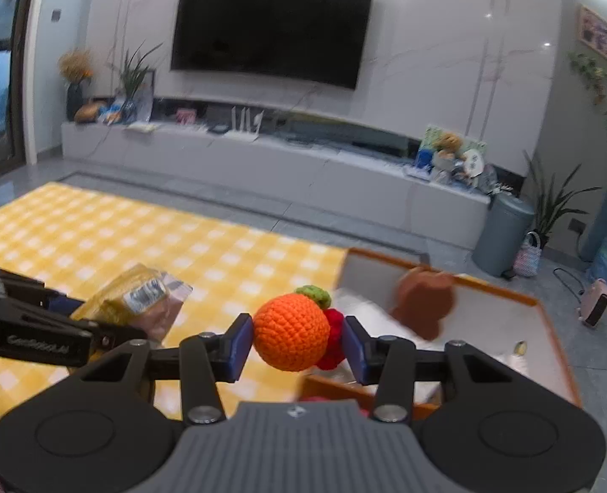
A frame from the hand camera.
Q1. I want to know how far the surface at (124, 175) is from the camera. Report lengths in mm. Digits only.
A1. 1828

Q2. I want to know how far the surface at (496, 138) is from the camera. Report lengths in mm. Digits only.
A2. 1553

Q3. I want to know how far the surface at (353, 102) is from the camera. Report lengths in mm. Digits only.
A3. 1680

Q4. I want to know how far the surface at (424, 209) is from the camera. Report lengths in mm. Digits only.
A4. 1618

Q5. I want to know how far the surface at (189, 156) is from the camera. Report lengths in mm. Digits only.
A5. 1784

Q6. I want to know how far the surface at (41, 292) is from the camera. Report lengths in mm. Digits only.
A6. 173

